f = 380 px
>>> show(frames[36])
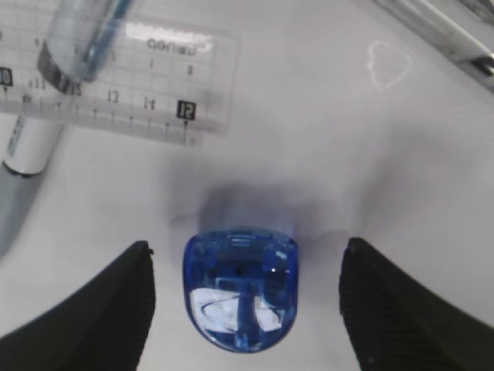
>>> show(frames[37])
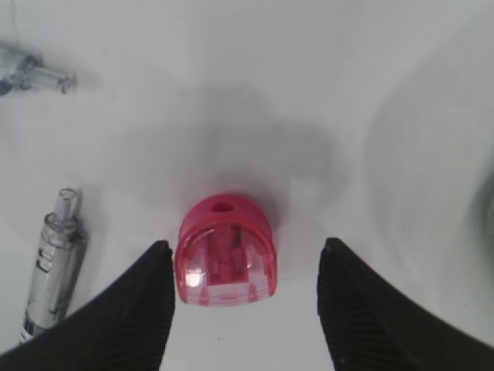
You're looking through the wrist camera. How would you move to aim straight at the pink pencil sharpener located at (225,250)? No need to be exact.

Approximately 7 mm to the left and 7 mm down.

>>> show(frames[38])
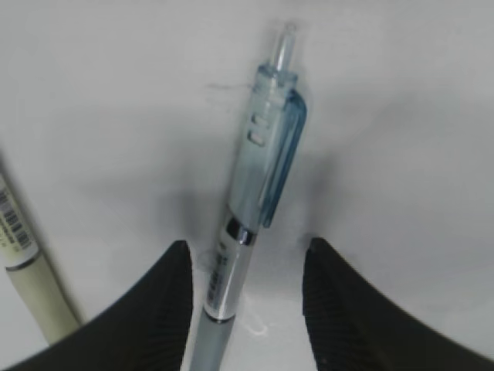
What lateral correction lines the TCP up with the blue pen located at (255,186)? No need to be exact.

3 mm to the right, approximately.

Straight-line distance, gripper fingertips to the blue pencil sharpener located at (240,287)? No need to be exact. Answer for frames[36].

approx 11 mm

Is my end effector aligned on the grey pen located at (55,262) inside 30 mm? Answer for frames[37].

nope

